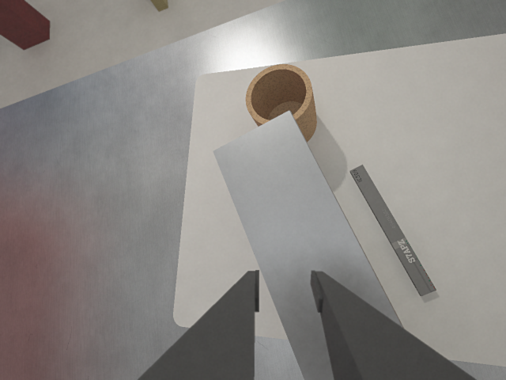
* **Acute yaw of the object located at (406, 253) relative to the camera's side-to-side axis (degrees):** 67
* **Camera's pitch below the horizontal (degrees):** 69
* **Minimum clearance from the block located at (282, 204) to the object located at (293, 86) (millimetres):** 17
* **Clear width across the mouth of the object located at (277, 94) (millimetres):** 45
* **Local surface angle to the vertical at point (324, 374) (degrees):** 90
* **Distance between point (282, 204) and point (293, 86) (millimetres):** 140
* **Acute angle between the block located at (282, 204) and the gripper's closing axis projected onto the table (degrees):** 67
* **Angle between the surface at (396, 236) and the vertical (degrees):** 90
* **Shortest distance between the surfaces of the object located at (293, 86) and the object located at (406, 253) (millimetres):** 49
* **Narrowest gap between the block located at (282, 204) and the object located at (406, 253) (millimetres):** 28
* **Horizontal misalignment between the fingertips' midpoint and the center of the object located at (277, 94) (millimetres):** 138
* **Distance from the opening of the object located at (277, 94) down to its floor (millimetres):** 52
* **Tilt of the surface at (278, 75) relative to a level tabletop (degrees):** 90
